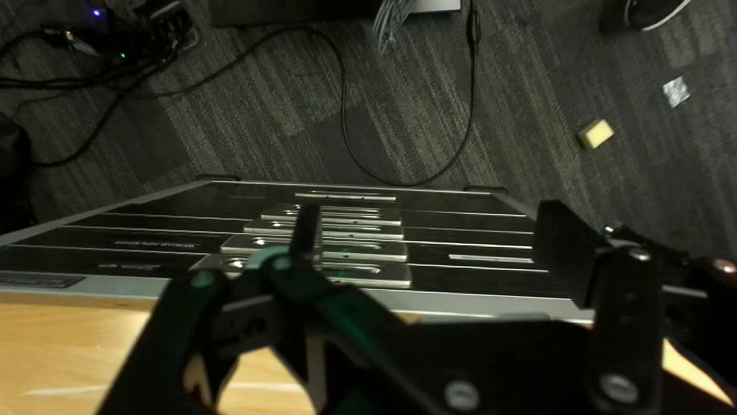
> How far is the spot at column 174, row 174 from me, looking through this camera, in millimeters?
around 1265 mm
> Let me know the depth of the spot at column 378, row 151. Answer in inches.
around 47.7 in
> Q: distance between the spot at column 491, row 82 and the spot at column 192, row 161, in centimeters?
around 89.7 cm
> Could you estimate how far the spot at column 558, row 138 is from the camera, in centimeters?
around 118.8 cm
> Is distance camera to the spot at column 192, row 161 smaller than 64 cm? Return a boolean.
false
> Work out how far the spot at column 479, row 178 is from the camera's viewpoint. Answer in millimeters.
around 1217 mm
